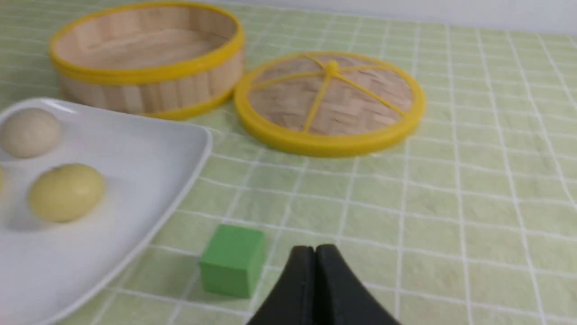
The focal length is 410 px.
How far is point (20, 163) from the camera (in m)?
0.39
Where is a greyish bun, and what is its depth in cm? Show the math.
Location: (29, 132)
Opposite edges: (31, 108), (31, 157)
Size in pixels = 157 - 108 = 49 px
Real size: about 4.7 cm
Distance = focal length * real size / size in pixels = 410 * 4.7 / 49 = 39.3 cm
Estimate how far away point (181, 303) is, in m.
0.28
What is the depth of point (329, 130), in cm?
41.3
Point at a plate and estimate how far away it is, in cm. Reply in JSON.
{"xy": [148, 189], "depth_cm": 36.3}
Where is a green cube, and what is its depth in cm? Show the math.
Location: (232, 260)
Opposite edges: (225, 295), (239, 226)
Size in pixels = sqrt((239 - 225)^2 + (295 - 226)^2) = 70 px
Real size: about 4.7 cm
Distance = focal length * real size / size in pixels = 410 * 4.7 / 70 = 27.5 cm
